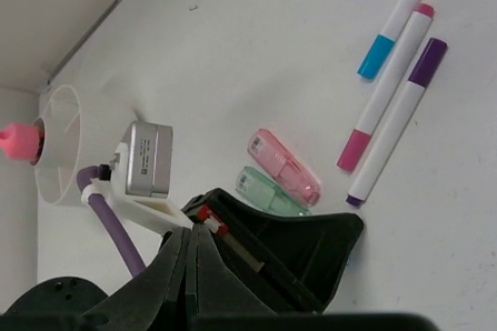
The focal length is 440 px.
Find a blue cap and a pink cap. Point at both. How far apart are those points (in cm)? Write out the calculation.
Blue cap: at (383, 44), depth: about 30.8 cm
Pink cap: at (20, 139), depth: about 49.1 cm
Difference across the image: about 33.7 cm
Depth difference = 49.1 - 30.8 = 18.3 cm
Straight-line distance = sqrt(difference across the image^2 + depth difference^2) = sqrt(33.7^2 + 18.3^2) = 38.3 cm
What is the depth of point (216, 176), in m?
0.443
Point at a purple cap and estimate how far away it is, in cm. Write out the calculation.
Location: (433, 53)
Opposite edges: (417, 84), (440, 40)
Apparent size = sqrt((440 - 417)^2 + (84 - 40)^2) = 50 px
Physical size: about 3.0 cm
Distance from the camera = focal length * physical size / apparent size = 440 * 3.0 / 50 = 26.4 cm
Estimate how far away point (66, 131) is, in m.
0.513
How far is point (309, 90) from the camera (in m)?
0.363
